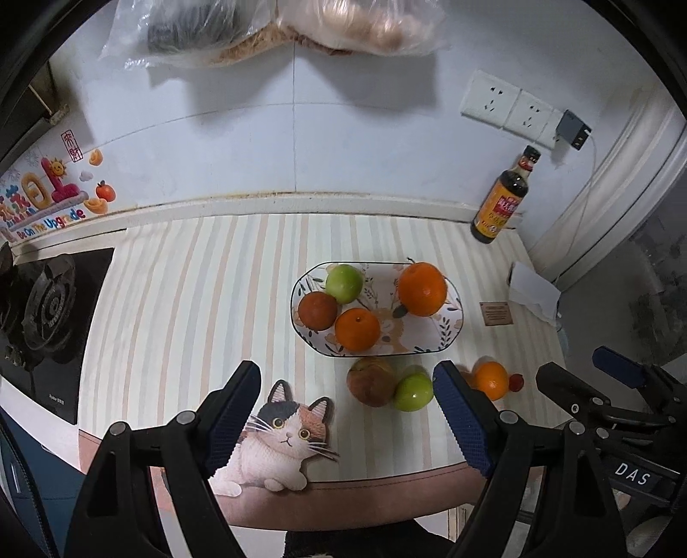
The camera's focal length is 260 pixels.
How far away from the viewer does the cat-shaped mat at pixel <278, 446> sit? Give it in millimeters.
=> About 306 mm
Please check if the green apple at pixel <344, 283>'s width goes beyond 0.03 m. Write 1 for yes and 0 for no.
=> 1
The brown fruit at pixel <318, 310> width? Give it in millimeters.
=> About 54 mm
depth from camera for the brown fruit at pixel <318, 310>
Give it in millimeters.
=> About 347 mm
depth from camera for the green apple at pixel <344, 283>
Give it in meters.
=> About 0.371 m
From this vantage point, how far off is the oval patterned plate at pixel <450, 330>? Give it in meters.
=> About 0.392 m
